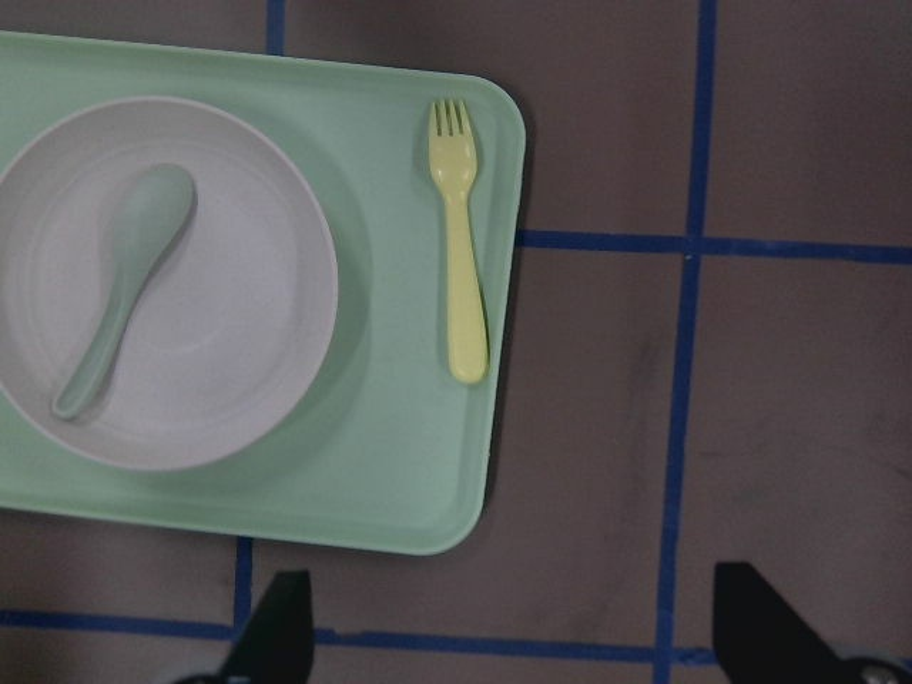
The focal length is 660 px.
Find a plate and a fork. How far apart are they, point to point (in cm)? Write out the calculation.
Plate: at (230, 331), depth ≈ 37.6 cm
Fork: at (451, 141), depth ≈ 36.6 cm
Gap across the image ≈ 16.4 cm
Depth gap = 37.6 - 36.6 = 1.0 cm
Total distance = √(gap across the image² + depth gap²) = √(16.4² + 1.0²) = 16.4 cm
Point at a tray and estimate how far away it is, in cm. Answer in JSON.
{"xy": [375, 466], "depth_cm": 37.9}
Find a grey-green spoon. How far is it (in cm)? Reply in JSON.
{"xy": [153, 210], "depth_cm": 35.7}
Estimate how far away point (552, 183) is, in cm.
37.4
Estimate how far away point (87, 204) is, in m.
0.372
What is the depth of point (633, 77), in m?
0.371
